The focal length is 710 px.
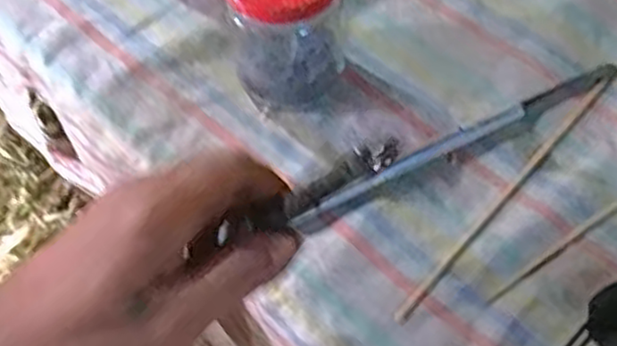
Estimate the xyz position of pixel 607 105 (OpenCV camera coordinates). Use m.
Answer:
(0.184, -0.041, 0.428)

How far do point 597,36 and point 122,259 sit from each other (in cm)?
33.9

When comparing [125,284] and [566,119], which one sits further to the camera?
[566,119]

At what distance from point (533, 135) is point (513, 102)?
0.03 meters

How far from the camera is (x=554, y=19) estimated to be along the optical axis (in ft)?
1.51

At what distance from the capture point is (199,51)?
46.5cm

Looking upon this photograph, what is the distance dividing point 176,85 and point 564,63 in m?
0.25

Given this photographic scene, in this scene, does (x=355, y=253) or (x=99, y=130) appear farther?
(x=99, y=130)

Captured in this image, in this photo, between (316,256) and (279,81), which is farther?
(279,81)

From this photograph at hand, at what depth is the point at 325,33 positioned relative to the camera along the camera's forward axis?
431 mm

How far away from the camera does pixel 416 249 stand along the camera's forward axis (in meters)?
0.39

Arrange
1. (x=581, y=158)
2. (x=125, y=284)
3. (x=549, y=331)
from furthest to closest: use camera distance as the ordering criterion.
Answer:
(x=581, y=158), (x=549, y=331), (x=125, y=284)

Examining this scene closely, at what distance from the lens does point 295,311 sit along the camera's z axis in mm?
375

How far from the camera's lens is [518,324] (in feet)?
1.20

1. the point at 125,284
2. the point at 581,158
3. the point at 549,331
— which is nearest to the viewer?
the point at 125,284

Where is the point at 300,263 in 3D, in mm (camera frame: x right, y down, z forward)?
(-4, 49, 386)

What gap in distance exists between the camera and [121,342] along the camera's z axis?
261mm

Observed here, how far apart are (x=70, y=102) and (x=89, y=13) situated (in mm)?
72

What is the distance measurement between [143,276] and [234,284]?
3.5cm

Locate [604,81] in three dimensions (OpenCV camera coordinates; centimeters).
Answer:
(18.5, -5.7, 43.6)

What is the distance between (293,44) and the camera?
429 millimetres

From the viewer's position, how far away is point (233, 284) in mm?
280
